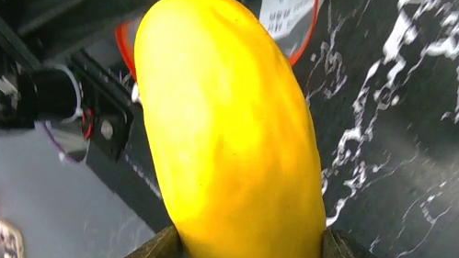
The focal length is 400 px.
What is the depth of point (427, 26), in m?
0.255
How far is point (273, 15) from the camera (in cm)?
30.7
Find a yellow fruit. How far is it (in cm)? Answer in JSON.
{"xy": [224, 106], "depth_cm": 11.8}
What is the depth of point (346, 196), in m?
0.316
